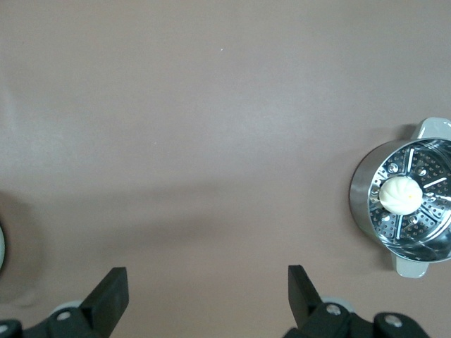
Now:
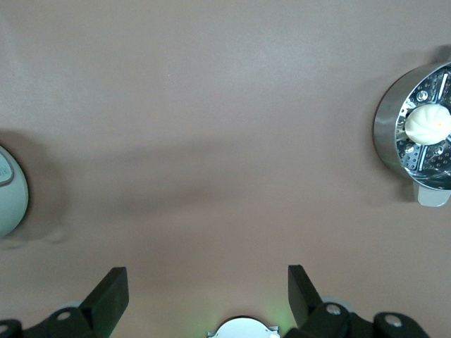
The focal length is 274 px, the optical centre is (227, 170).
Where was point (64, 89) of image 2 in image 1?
[55, 152]
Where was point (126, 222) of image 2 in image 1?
hidden
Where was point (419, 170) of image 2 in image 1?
[397, 239]
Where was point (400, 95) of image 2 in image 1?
[372, 166]
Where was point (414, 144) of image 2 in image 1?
[389, 213]
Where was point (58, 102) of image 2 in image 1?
[48, 164]
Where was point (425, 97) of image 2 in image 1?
[395, 169]
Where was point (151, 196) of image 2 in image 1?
[130, 258]
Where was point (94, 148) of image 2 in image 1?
[77, 209]
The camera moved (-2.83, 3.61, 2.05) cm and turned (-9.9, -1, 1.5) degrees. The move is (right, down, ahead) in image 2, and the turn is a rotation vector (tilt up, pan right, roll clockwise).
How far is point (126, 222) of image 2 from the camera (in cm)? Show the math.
Match in image 1: hidden, so can't triangulate
Depth: about 61.8 cm
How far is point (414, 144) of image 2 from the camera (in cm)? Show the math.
Match in image 1: (389, 213)
Lens distortion: small
Corrected for the turn = (389, 213) rotated by (9.9, 1, -1.5) degrees = (394, 161)
Parallax in x = 394 - 414 = -20 px
Pixels from centre = 394 - 227 = 167 px
Depth = (focal length * move right - pixels from centre * move ahead) / parallax = (274 * (-2.83) - 167 * 2.05) / (-20) = (-775.42 - 342.35) / (-20) = -1117.77 / (-20) = 55.9 cm
